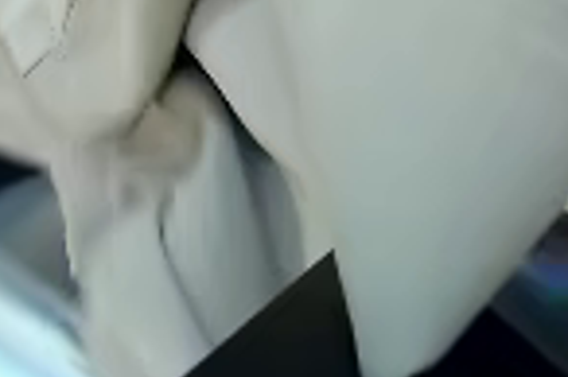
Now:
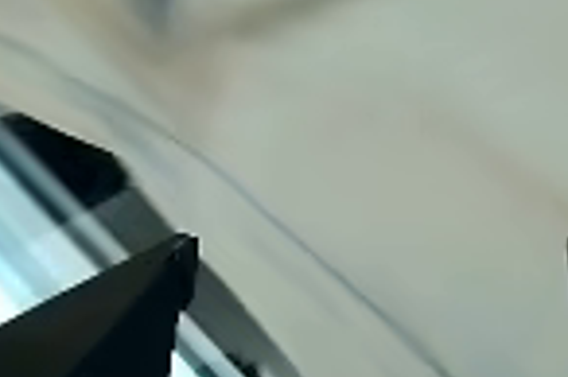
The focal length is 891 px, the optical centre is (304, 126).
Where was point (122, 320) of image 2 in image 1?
on the gripper
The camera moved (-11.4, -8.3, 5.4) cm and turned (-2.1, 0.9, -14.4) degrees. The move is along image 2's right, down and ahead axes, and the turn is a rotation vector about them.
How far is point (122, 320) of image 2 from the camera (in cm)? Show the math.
Match in image 1: it moves with the camera, so can't triangulate
Depth by eye: about 13.1 cm
